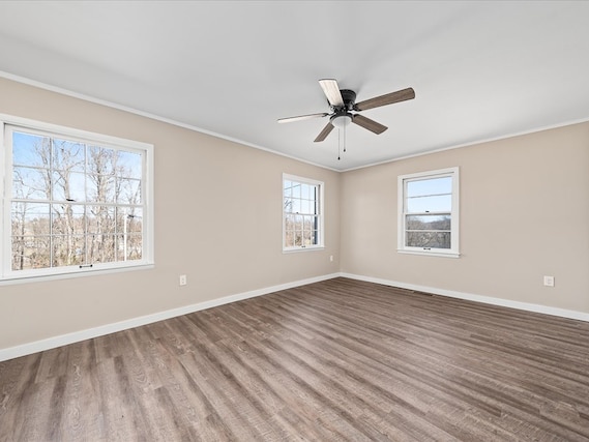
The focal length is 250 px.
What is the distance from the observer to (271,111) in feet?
9.51

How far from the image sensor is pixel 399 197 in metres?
4.93

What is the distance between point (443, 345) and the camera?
8.39 feet

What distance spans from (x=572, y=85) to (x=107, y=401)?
15.6ft

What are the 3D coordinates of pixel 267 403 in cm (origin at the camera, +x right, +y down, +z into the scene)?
(-19, 122, 166)

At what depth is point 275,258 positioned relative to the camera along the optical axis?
4484 millimetres

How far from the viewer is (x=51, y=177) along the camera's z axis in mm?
2360

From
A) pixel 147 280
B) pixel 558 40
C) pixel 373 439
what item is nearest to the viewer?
pixel 373 439

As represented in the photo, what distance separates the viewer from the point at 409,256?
4.79m

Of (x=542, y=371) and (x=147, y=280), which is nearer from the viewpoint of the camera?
(x=542, y=371)

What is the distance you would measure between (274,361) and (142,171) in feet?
8.62

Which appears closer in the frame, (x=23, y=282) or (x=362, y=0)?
(x=362, y=0)

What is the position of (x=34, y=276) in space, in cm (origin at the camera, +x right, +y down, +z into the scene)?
(-242, 52, 218)

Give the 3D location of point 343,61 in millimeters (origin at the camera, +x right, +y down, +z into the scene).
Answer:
(386, -1293, 2040)

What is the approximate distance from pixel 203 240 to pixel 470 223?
4167mm

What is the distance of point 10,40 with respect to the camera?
1.72m

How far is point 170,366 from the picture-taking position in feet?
6.69

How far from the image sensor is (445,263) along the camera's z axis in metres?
4.38

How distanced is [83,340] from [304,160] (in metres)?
4.26

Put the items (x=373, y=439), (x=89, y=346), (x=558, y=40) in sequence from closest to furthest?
(x=373, y=439)
(x=558, y=40)
(x=89, y=346)

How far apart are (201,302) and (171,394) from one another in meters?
1.75

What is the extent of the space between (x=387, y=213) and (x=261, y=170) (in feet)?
8.77

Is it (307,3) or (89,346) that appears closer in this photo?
(307,3)
